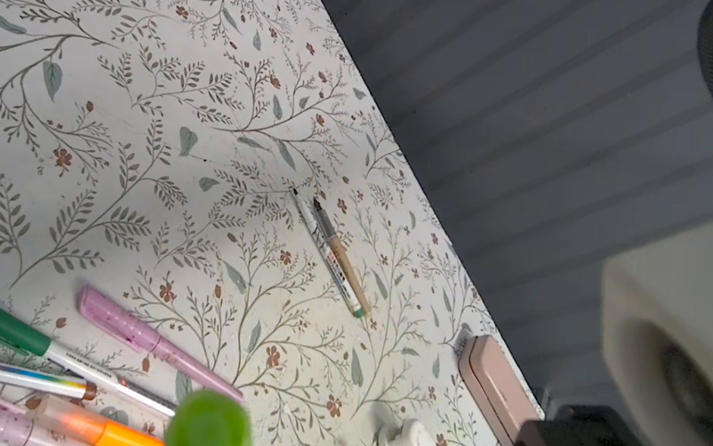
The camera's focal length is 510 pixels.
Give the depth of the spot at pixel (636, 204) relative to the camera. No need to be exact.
73cm.
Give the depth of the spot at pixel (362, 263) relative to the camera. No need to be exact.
57cm.
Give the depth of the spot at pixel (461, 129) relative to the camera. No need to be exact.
78cm.
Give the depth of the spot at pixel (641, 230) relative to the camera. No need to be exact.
73cm.
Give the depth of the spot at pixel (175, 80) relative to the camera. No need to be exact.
43cm.
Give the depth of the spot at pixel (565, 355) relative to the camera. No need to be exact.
82cm.
